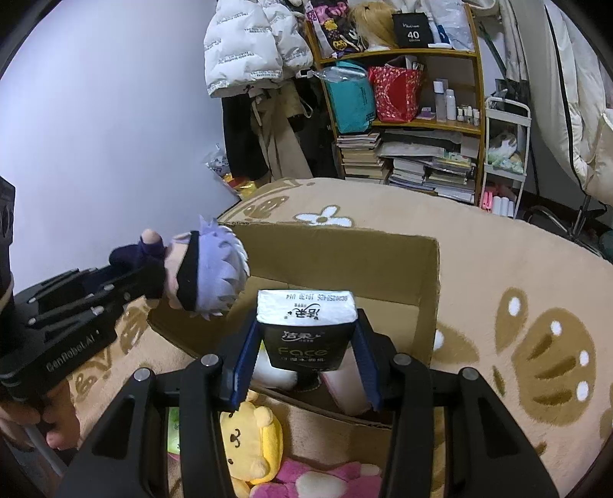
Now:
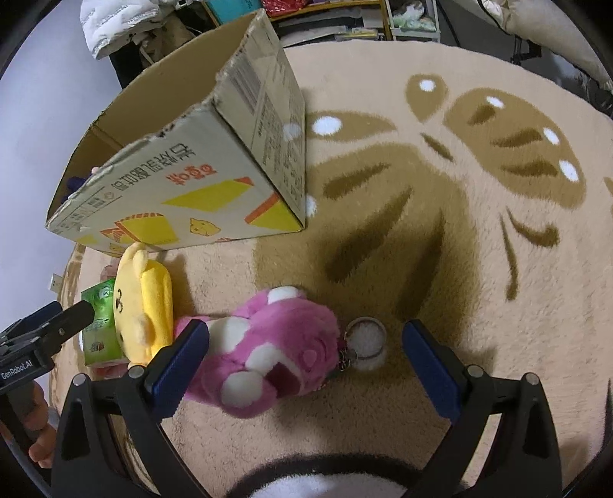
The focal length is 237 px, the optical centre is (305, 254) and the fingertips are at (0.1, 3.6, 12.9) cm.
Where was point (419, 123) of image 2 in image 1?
[495, 354]
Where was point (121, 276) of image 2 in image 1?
[240, 419]
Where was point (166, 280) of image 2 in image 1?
[281, 434]
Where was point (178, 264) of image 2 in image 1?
[282, 412]
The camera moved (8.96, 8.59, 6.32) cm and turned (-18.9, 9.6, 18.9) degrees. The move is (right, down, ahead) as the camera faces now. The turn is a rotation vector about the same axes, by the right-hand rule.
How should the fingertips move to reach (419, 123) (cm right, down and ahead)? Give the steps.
In image 1: (495, 354)
Lens distortion: too large to triangulate
Estimated depth ≈ 15.9 cm
Right of the camera ≈ 9.5 cm
Down from the camera ≈ -10.9 cm
From the fingertips = (right, down, depth) - fingertips = (9.5, -10.9, 15.9) - (0.1, 3.6, 12.9) = (9.4, -14.5, 3.0) cm
Between the fingers? no
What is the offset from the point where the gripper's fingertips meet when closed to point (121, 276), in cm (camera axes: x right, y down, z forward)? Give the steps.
In image 1: (240, 419)
Lens distortion: too large to triangulate
Estimated depth ≈ 13.7 cm
Right of the camera ≈ -13.8 cm
Down from the camera ≈ 1.7 cm
From the fingertips = (right, down, depth) - fingertips = (-13.8, 1.7, 13.7) - (0.1, 3.6, 12.9) = (-13.9, -1.9, 0.8) cm
Between the fingers? no
